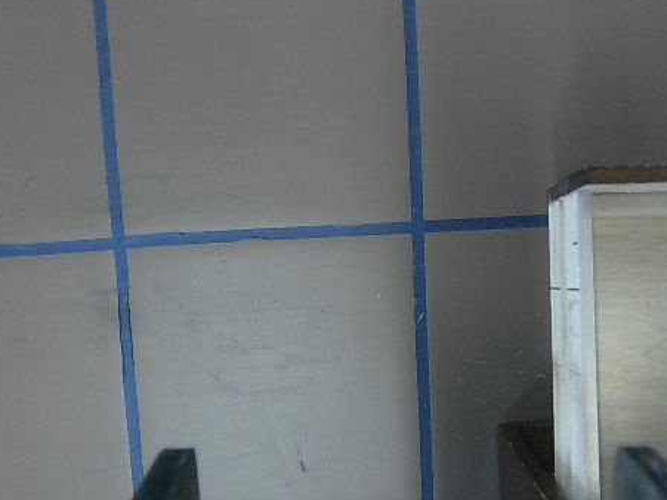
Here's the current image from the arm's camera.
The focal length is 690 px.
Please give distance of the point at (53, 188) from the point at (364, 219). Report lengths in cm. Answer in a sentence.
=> Taking depth into account, the point at (53, 188) and the point at (364, 219) are 25 cm apart.
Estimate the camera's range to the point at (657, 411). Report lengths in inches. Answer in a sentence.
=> The camera is separated from the point at (657, 411) by 17 in.
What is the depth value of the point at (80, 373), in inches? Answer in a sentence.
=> In camera coordinates, the point at (80, 373) has a depth of 22 in.
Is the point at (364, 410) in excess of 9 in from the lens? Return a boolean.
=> True
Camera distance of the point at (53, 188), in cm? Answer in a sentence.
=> In this image, the depth of the point at (53, 188) is roughly 56 cm.
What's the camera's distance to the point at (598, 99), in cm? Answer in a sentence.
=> The point at (598, 99) is at a depth of 54 cm.
